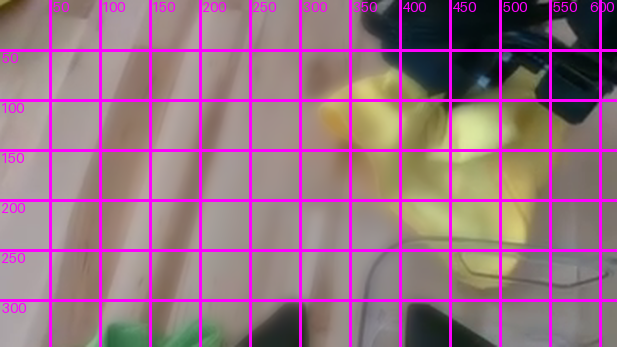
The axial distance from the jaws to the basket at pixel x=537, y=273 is 24.5 cm.
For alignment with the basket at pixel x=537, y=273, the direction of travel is right.
